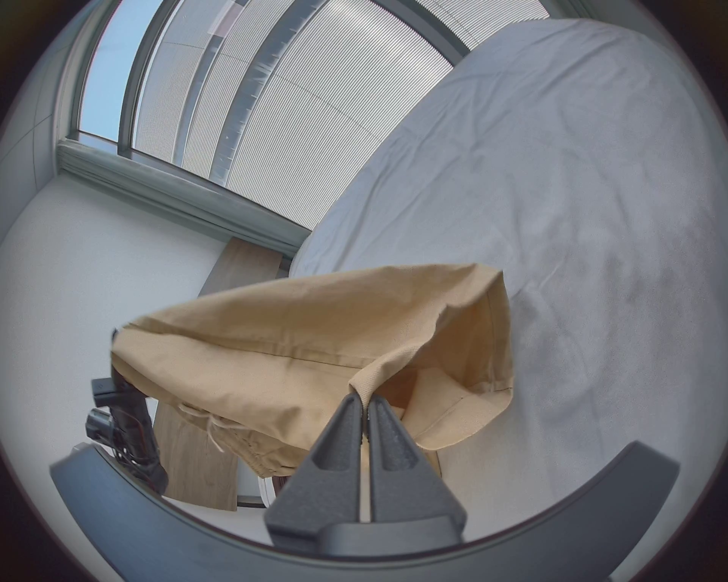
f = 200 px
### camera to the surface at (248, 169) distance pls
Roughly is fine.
Its depth is about 97 centimeters.

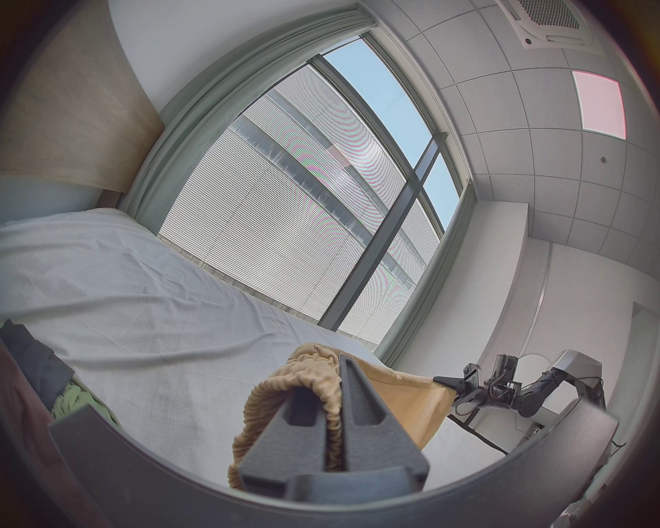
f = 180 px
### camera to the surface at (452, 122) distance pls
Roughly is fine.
Its depth is about 140 centimeters.

